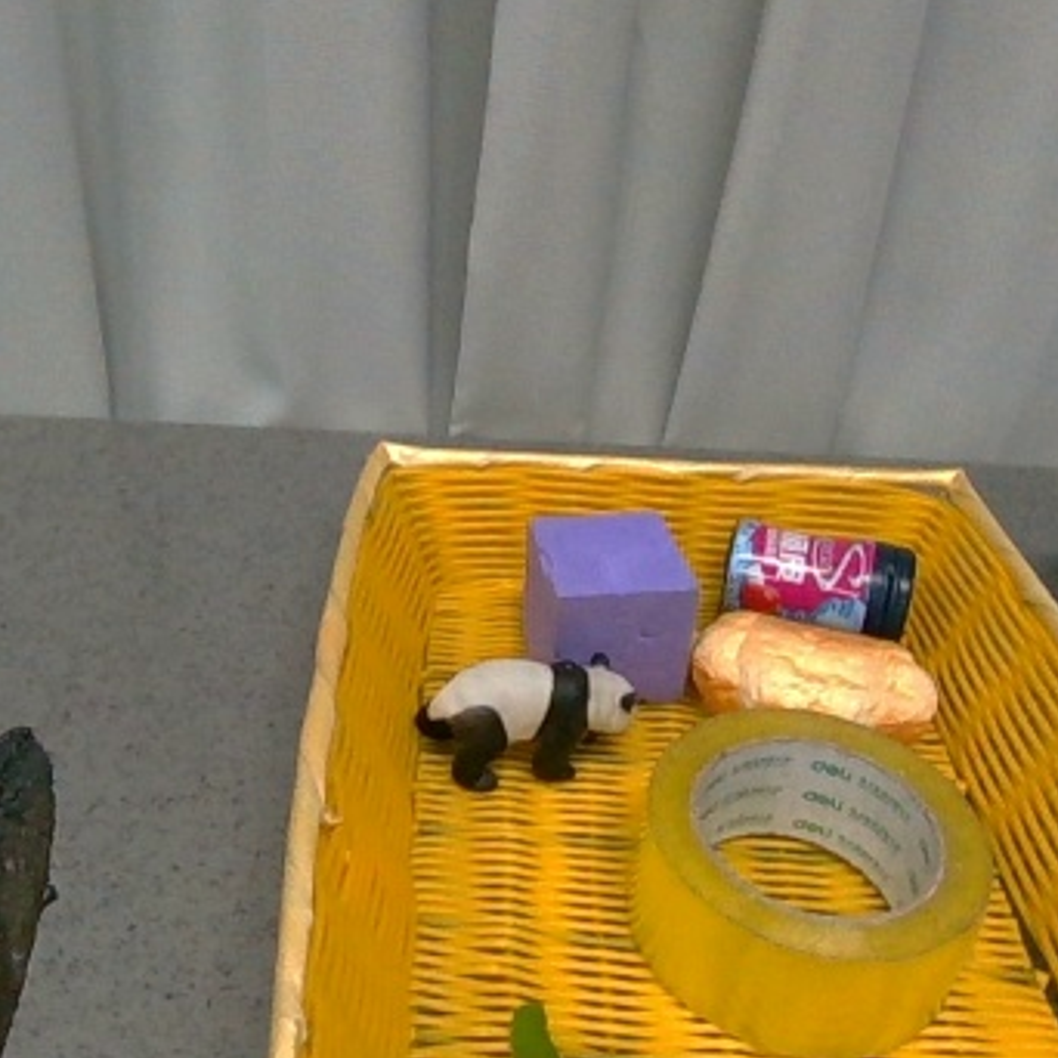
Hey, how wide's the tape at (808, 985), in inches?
4 in.

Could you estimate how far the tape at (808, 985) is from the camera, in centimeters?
37 cm.

